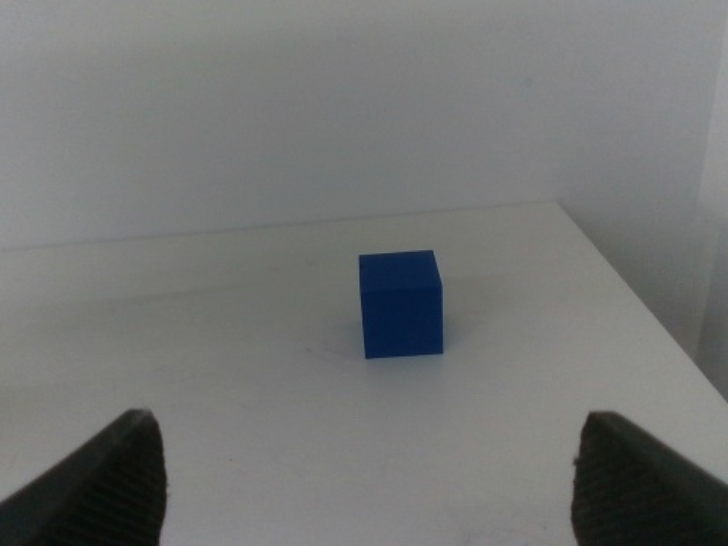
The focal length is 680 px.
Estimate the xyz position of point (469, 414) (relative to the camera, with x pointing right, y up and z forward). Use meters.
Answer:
(0.060, -0.081, 0.395)

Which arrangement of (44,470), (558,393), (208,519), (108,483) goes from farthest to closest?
(558,393), (44,470), (208,519), (108,483)

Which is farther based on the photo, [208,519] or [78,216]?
[78,216]

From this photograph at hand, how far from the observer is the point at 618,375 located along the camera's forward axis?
421 millimetres

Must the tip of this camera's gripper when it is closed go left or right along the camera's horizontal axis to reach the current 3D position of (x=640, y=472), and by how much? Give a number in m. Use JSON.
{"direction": "right", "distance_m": 0.036}

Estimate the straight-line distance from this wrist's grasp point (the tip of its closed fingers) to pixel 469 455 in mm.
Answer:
259

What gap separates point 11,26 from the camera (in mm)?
569

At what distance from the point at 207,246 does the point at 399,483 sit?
35.2cm

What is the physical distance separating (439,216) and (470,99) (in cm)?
11.3

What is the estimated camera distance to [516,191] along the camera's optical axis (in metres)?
0.672

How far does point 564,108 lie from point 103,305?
439 mm

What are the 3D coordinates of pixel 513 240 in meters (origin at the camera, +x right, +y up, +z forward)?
(0.130, 0.028, 0.604)

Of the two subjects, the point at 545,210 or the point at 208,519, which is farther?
the point at 545,210

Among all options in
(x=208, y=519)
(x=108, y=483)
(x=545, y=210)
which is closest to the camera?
(x=108, y=483)

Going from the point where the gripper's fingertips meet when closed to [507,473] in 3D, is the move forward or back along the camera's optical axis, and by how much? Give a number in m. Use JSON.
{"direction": "forward", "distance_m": 0.232}

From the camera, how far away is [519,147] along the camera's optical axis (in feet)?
2.139

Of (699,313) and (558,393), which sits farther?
(699,313)

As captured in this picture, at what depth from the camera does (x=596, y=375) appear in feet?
1.387

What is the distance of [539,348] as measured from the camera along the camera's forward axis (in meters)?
0.452

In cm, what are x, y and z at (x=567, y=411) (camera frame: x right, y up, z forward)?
(11.5, -7.8, 39.3)

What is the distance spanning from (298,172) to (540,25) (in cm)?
24.9

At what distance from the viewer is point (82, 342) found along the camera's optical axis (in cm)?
49.1

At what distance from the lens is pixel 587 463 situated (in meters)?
0.113

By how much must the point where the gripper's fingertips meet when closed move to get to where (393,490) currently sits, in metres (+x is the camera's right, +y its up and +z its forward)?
(0.013, -0.077, 0.225)

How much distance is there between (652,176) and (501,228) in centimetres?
16.8

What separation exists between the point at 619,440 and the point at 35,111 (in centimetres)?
62.3

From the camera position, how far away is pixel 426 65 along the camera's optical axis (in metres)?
0.609
